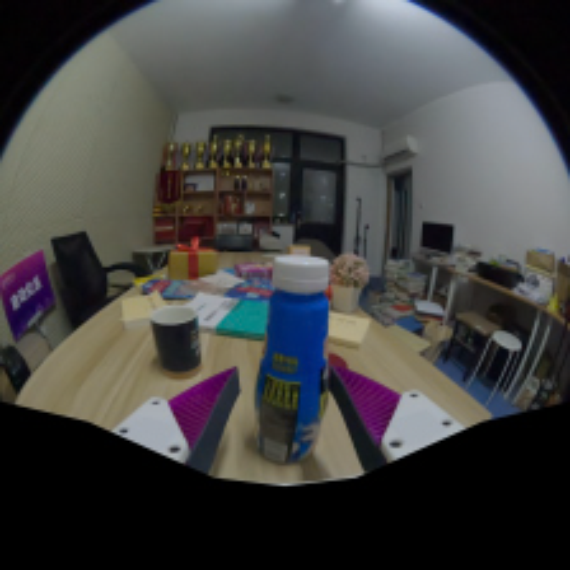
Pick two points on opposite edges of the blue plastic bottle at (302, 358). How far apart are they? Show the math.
Actual span: about 4.8 cm
Edge pixels: (263, 358), (327, 359)
Span in pixels = sqrt((327 - 263)^2 + (359 - 358)^2) = 64 px
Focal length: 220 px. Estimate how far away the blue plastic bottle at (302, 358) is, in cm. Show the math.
Depth = focal length * actual span / span in pixels = 220 * 4.8 / 64 = 16.5 cm
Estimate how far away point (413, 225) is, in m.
2.883
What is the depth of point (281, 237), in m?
3.471
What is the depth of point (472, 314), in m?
1.400
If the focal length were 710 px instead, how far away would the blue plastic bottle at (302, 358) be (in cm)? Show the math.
Depth = focal length * actual span / span in pixels = 710 * 4.8 / 64 = 53.2 cm
